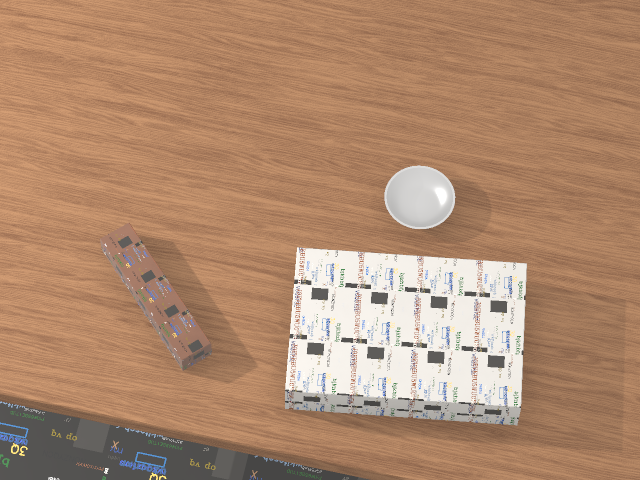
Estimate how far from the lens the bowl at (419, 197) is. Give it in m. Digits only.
3.42
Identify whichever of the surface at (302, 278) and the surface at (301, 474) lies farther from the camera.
surface at (301, 474)
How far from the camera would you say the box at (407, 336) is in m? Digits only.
3.26
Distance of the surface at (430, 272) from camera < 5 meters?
yes
